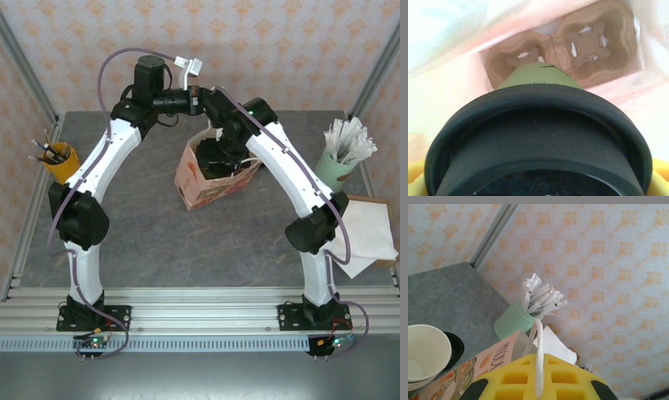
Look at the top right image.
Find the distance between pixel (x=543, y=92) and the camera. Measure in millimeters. 52 millimeters
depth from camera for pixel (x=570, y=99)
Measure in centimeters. 5.2 centimeters
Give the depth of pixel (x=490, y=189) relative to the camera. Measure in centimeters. 5.4 centimeters
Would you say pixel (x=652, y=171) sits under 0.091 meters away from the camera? yes
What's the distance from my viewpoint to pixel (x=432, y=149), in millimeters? 58 millimeters
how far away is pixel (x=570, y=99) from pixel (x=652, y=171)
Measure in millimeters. 50 millimeters
